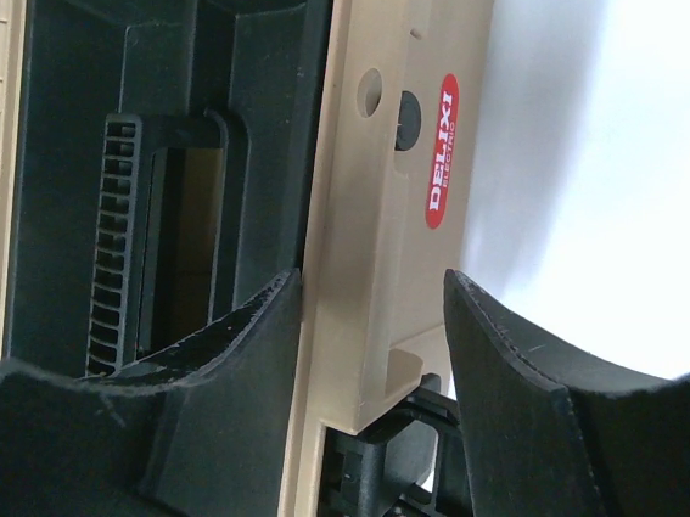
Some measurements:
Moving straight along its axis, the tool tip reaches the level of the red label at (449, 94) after 0.082 m.
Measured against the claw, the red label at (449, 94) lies right.
